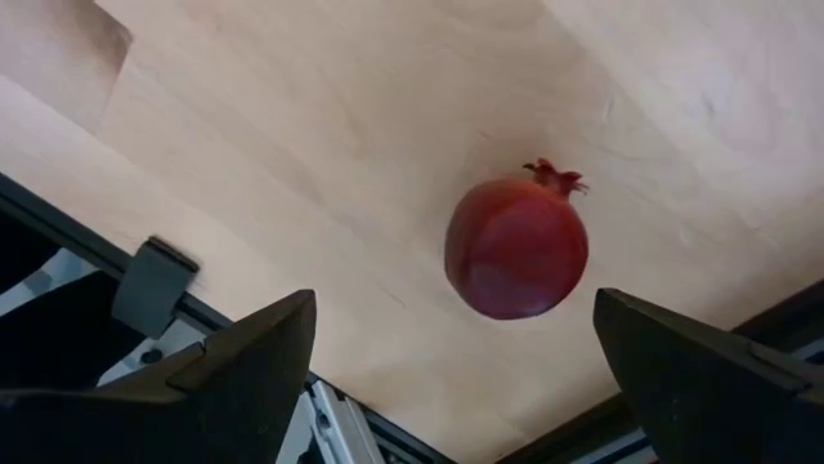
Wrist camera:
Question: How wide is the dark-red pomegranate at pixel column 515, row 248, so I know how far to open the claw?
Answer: 4.3 cm, roughly.

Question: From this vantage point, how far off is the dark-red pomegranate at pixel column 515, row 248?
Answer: Maybe 12.3 cm.

